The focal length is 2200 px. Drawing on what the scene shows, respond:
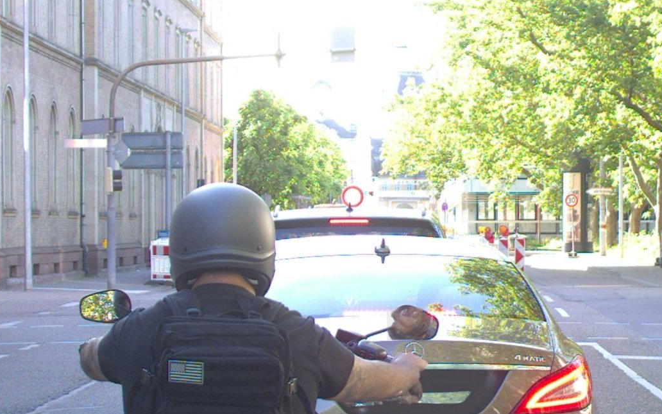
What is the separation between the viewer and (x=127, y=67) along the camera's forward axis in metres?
63.2

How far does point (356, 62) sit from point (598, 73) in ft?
75.6

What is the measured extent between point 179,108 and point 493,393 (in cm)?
6715

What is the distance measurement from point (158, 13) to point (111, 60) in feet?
34.4

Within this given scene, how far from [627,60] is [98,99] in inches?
729

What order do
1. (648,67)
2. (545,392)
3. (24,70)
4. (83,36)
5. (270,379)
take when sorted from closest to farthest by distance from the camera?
(270,379) → (545,392) → (24,70) → (83,36) → (648,67)

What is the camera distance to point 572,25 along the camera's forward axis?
254ft

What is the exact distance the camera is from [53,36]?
53.1m

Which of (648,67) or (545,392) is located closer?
(545,392)

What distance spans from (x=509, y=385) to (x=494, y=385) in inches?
4.3

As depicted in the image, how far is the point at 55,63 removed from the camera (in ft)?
176

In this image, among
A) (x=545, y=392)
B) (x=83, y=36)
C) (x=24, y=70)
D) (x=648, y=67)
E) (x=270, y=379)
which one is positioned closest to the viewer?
(x=270, y=379)

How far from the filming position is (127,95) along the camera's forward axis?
6414cm

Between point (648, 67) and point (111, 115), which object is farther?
point (648, 67)

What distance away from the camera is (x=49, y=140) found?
49.1 meters

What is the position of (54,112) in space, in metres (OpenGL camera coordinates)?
(-6.75, 2.28, -54.23)

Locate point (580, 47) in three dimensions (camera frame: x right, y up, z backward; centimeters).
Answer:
(816, 519, -7190)

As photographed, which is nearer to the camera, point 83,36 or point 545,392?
point 545,392

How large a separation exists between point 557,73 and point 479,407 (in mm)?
66932

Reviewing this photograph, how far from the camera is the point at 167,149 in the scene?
65076 mm

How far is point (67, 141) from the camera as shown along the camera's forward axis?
5553cm

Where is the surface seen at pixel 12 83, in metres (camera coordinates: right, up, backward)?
(-6.98, 2.70, -48.71)

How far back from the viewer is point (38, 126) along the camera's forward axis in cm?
5160
